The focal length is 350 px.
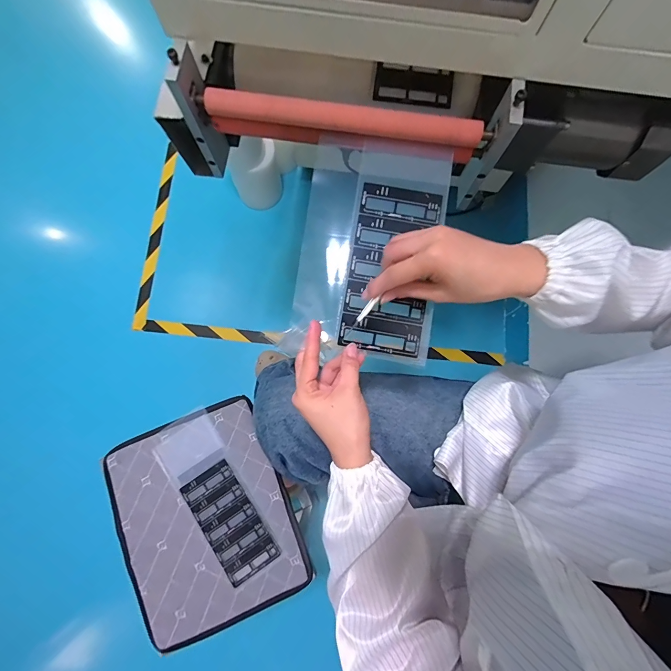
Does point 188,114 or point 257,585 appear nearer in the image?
point 188,114

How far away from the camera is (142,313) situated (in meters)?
1.090

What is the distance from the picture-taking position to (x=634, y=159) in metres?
0.423

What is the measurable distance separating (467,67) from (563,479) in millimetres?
371

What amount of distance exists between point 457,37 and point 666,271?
0.906ft

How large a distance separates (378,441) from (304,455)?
0.098m

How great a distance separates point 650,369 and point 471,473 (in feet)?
0.732

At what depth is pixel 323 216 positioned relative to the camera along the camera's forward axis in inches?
48.23

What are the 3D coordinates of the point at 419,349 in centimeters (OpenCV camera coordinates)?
(9.0, 1.5, 38.0)

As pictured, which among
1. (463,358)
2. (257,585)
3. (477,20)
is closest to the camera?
(477,20)

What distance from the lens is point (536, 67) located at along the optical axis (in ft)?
1.069

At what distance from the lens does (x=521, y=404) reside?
0.419m

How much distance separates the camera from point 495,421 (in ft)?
1.426

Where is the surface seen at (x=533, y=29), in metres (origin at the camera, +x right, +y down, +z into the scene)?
(0.167, -0.258, 0.298)

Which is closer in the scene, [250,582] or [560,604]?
[560,604]

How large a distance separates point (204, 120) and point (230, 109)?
41 millimetres

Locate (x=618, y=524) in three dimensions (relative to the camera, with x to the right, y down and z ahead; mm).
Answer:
(166, 111, 207)

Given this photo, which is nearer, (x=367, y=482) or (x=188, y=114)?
(x=367, y=482)

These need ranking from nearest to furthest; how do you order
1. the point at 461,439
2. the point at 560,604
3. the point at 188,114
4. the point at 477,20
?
the point at 560,604
the point at 477,20
the point at 188,114
the point at 461,439

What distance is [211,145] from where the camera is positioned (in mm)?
427

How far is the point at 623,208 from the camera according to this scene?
0.634 m

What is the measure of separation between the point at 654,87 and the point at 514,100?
0.412 ft

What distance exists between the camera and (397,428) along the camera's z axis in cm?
46.4
